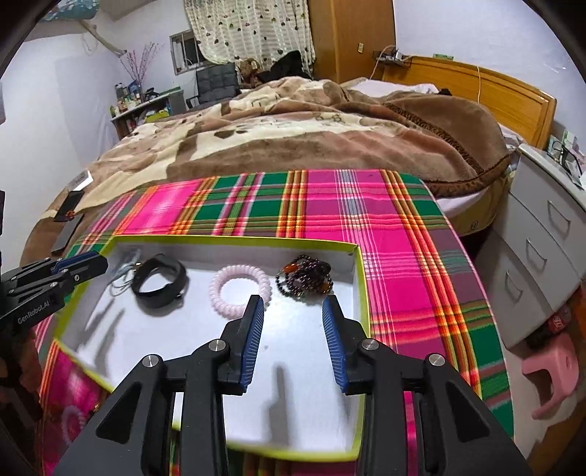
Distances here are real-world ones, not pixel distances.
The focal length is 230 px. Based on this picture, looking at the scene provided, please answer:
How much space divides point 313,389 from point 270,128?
0.73 metres

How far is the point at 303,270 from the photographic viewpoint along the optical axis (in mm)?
175

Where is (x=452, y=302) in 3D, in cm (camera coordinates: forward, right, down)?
(15.8, 14.4, 5.1)

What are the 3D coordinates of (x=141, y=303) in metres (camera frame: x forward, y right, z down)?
(0.184, -0.149, 0.057)

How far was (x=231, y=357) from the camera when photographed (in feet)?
0.24

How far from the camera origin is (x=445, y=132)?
20.64 inches

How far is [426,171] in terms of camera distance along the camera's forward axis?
456 millimetres

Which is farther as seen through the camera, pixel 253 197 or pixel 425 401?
pixel 253 197

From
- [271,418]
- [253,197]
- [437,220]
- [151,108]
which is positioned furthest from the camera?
[151,108]

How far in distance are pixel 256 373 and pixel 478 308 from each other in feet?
0.66

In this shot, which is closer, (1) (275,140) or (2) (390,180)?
(2) (390,180)

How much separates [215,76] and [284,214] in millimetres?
2440

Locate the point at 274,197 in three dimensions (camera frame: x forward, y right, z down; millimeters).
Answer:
(290, -22, -63)

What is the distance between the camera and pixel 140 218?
0.976ft

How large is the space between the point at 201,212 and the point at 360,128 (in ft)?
2.05

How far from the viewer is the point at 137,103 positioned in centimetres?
164.0

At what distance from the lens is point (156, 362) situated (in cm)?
6.3

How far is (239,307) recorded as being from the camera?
0.17 m

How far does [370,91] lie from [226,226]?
1.40 metres

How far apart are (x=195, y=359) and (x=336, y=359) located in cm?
5.4

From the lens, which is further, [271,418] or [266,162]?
[266,162]

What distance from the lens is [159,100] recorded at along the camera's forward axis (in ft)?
5.51

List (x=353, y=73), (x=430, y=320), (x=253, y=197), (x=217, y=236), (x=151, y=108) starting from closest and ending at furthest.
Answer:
1. (x=430, y=320)
2. (x=217, y=236)
3. (x=253, y=197)
4. (x=353, y=73)
5. (x=151, y=108)
